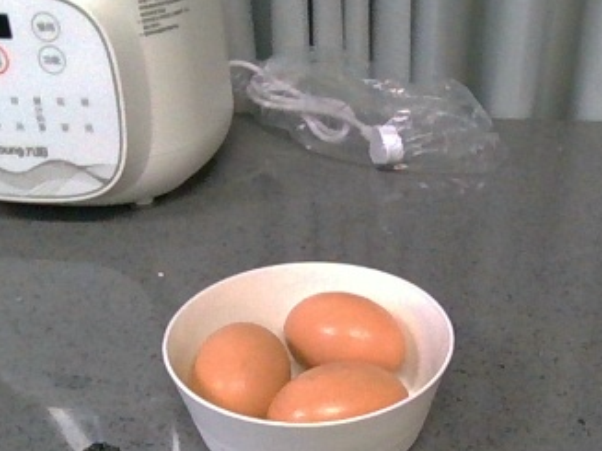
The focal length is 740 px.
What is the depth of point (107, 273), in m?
0.45
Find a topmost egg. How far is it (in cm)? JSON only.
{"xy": [335, 326], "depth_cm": 32.7}
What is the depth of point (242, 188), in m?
0.57
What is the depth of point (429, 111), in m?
0.58
